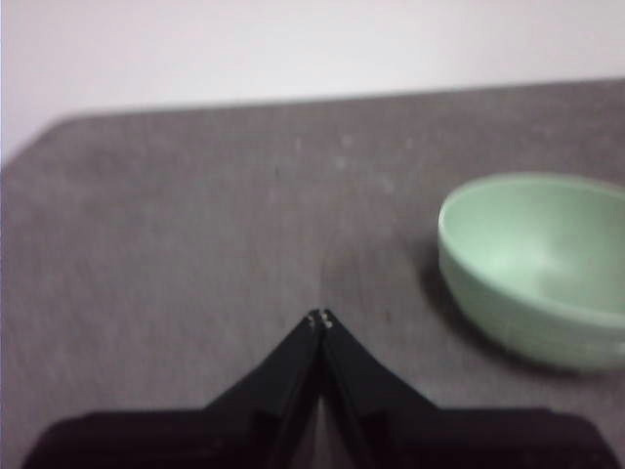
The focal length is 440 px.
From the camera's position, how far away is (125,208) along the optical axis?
452 mm

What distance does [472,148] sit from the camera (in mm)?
558

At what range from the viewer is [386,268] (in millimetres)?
360

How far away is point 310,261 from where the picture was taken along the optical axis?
370 millimetres

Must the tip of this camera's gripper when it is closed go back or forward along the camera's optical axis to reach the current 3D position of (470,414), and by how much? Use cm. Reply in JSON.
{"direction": "back", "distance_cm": 7.6}

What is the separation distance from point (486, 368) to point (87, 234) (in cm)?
35.6

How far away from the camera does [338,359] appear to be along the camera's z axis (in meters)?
0.099

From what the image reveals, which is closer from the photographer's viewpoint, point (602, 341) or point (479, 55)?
point (602, 341)

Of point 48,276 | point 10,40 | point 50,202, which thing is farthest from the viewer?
point 10,40

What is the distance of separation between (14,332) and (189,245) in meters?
0.141

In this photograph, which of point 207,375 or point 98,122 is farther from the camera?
point 98,122

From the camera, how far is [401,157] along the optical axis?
1.775 ft

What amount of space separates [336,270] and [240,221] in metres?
0.119

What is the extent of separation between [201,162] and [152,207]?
111 millimetres

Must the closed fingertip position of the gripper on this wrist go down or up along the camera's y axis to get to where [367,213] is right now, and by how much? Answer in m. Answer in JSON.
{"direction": "up", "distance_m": 0.048}

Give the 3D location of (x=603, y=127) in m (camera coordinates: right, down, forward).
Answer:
(0.381, -0.145, 0.600)

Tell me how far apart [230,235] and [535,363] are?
26.3cm

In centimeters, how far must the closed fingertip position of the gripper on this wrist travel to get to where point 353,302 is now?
19.7

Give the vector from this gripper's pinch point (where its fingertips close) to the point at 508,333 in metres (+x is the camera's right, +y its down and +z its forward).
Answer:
(0.103, 0.027, 0.112)

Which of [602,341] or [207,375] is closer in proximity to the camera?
[602,341]

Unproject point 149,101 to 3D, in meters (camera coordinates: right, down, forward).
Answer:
(-0.280, -0.221, 0.733)

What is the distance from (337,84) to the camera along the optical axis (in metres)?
0.750

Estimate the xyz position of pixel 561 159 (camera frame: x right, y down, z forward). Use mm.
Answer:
(281, -88, 520)

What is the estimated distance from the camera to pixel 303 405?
3.85 inches

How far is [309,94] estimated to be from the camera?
2.475 feet

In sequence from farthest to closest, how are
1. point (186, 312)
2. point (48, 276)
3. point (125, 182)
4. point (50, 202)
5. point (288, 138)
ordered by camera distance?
point (288, 138) > point (125, 182) > point (50, 202) > point (48, 276) > point (186, 312)

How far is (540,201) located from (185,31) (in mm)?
588
